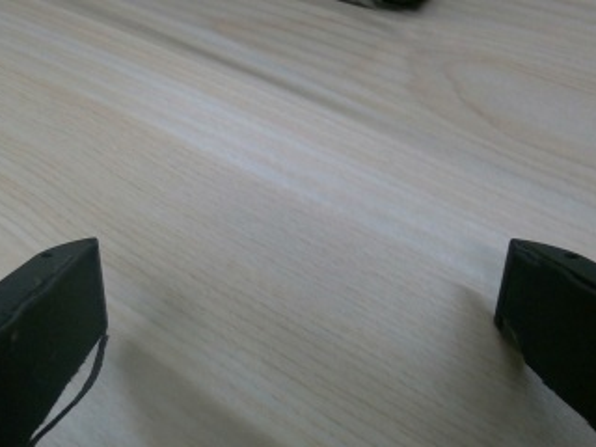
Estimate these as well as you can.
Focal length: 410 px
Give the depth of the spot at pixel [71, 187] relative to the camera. 4.8 inches
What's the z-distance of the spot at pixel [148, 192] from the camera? 4.7 inches
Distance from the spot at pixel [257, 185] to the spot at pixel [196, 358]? 2.0 inches
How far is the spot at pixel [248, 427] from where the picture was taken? 3.6 inches
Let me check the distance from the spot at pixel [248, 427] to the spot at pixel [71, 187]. 3.5 inches
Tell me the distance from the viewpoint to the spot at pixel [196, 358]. 3.8 inches
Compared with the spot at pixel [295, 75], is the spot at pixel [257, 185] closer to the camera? Yes
